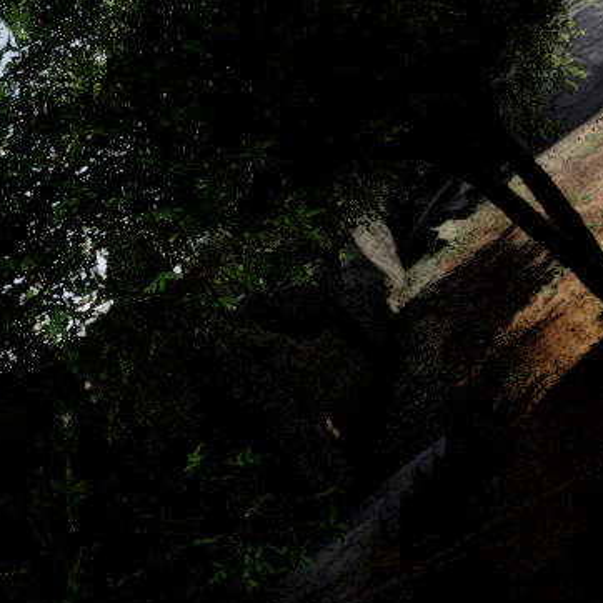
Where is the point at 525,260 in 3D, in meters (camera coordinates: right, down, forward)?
(5.46, -1.13, 13.44)

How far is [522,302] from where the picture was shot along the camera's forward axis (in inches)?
473

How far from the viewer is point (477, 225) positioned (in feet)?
61.2

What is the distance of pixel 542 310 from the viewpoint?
1112 centimetres

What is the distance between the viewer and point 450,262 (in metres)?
17.8

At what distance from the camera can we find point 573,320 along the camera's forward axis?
32.9ft

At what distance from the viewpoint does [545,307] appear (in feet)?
36.5

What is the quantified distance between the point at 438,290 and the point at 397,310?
74.9 inches

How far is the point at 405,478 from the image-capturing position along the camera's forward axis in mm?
9033

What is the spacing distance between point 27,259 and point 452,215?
21004 millimetres

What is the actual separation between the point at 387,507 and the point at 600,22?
18067 millimetres

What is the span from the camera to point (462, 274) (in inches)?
635

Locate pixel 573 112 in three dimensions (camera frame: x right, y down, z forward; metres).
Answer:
(9.62, -6.80, 18.63)

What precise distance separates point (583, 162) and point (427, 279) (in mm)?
5882

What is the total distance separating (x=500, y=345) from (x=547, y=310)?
45.2 inches

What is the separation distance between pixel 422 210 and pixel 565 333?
15782 mm

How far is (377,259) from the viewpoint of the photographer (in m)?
20.3

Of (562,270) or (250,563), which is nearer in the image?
(250,563)

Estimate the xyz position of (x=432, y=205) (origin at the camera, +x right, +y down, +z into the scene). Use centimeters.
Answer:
(576, -440, 2355)
